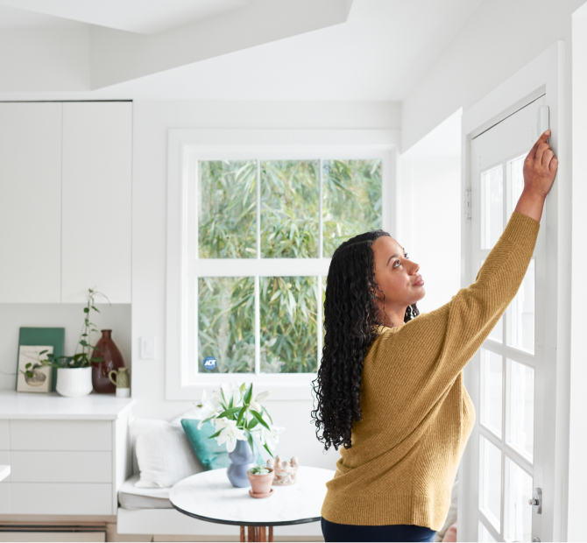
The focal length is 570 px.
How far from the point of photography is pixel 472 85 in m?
1.88

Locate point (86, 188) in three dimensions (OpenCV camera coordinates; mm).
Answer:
(-1067, -426, 2928)

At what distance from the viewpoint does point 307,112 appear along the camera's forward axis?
2.97 meters

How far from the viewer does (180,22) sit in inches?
96.2

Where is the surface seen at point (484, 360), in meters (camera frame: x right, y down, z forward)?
(0.60, 0.28, 1.80)

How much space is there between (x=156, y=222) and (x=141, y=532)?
1501 mm

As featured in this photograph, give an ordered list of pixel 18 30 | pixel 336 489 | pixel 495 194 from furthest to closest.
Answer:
1. pixel 18 30
2. pixel 495 194
3. pixel 336 489

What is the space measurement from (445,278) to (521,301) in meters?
1.48

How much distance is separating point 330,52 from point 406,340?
143 centimetres

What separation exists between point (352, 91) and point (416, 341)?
188cm

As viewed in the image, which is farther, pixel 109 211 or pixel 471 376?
pixel 109 211

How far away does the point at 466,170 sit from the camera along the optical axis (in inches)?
74.7

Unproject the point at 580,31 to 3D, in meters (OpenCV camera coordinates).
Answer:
(0.62, -0.52, 1.24)

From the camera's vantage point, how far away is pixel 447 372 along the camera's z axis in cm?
122

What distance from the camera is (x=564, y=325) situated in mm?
1252

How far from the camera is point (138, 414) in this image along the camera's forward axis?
116 inches

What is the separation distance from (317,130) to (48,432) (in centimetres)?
197

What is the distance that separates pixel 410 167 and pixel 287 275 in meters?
0.87

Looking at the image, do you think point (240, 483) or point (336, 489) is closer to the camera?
point (336, 489)

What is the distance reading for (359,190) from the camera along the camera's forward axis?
10.2ft

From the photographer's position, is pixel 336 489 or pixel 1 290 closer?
pixel 336 489

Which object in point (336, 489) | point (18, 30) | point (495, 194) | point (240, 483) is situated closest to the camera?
point (336, 489)

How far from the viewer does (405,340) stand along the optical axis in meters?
1.23
